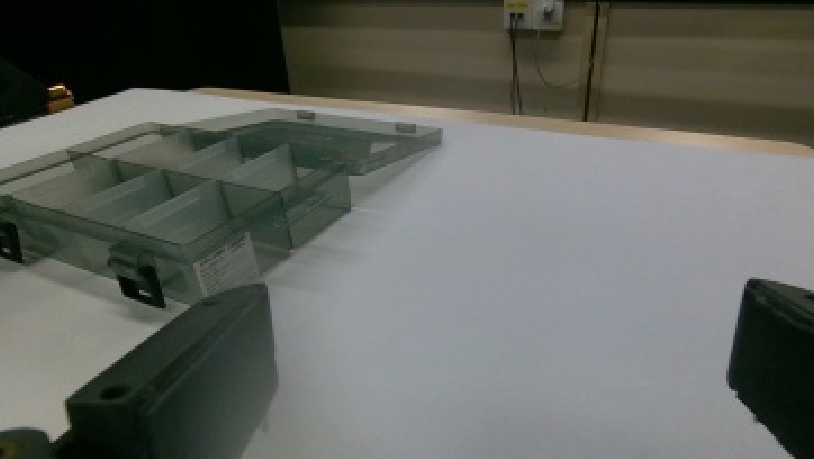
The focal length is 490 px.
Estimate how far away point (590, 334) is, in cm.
22.6
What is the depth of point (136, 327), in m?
0.239
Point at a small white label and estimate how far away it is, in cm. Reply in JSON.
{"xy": [228, 268], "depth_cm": 24.4}
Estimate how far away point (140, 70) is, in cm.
103.6
